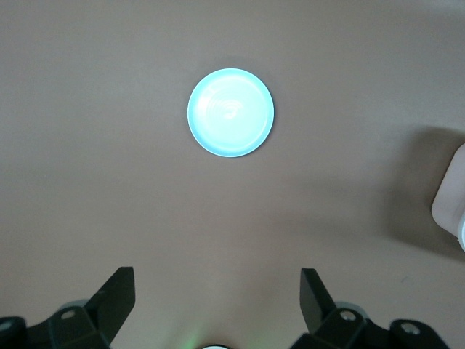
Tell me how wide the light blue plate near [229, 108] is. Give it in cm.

18.4

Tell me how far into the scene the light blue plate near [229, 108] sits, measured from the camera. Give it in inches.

23.9

